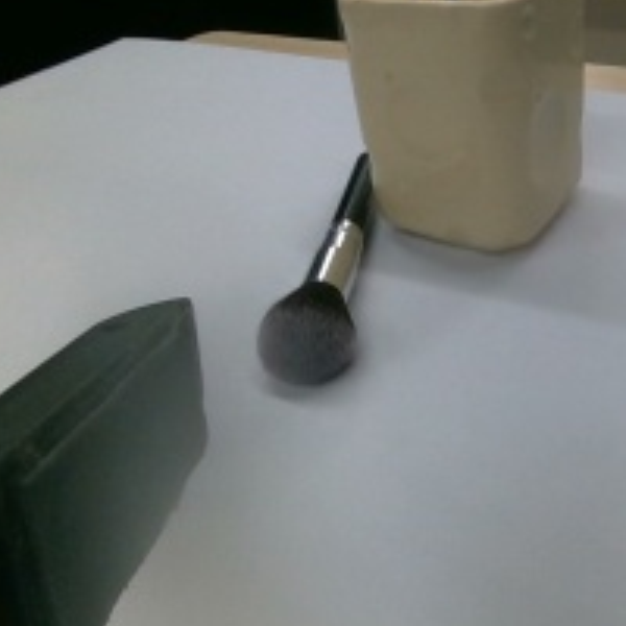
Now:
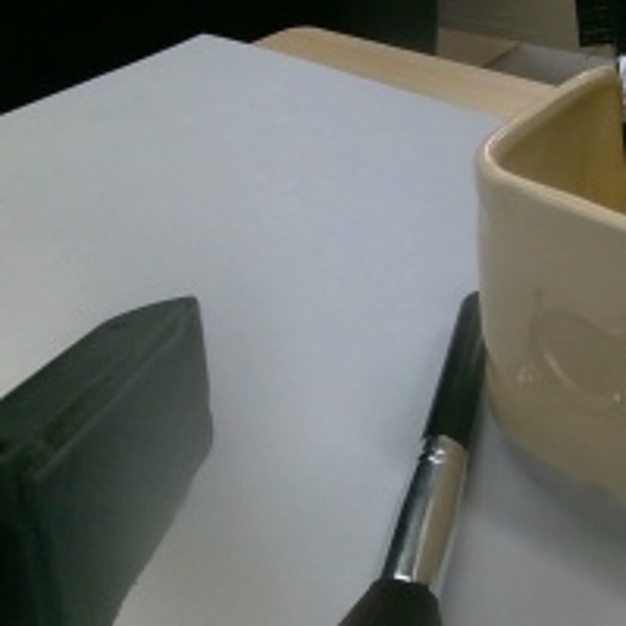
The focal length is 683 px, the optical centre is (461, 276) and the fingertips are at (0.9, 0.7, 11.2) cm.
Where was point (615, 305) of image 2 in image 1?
[433, 65]
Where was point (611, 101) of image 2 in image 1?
out of view
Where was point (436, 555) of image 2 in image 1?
[342, 274]
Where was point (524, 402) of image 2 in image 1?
[400, 188]
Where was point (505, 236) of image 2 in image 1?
[363, 38]
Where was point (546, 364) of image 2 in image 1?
[406, 141]
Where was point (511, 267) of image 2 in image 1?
[370, 62]
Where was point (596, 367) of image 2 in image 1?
[437, 132]
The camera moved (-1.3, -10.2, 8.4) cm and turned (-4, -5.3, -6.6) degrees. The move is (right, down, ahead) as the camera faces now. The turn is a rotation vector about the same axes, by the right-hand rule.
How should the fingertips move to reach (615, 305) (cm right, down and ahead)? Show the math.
In image 1: (433, 65)
Lens distortion: small
Without the rotation = (433, 65) rotated by (4, 5.3, 6.6) degrees = (524, 13)
Disparity in y = 13 - 305 = -292 px
Pixels from centre = 13 - 276 = -263 px
Depth = (focal length × move down - pixels from centre × move ahead) / disparity = (683 × (-10.2) - (-263) × 8.4) / (-292) = (-6966.6 - (-2209.2)) / (-292) = -4757.4 / (-292) = 16.3 cm
Right of the camera = (x - centre x) × depth / focal length = (615 - 461) × 16.3 / 683 = 3.7 cm
Down from the camera = (y - centre y) × depth / focal length = (305 - 276) × 16.3 / 683 = 0.7 cm
From the fingertips = (right, down, depth) - fingertips = (3.7, 0.7, 16.3) - (0.9, 0.7, 11.2) = (2.8, 0.0, 5.1) cm
If I closed now, would that point be between the fingertips? no
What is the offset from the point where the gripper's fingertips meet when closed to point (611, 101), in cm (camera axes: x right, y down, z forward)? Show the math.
In image 1: out of view, so can't triangulate
Depth ≈ 21.3 cm
Right of the camera = (x - centre x) × depth / focal length = (611 - 461) × 21.3 / 683 = 4.7 cm
Down from the camera = (y - centre y) × depth / focal length = (101 - 276) × 21.3 / 683 = -5.5 cm
From the fingertips = (right, down, depth) - fingertips = (4.7, -5.5, 21.3) - (0.9, 0.7, 11.2) = (3.8, -6.2, 10.1) cm
If I closed now, would that point be between the fingertips? no
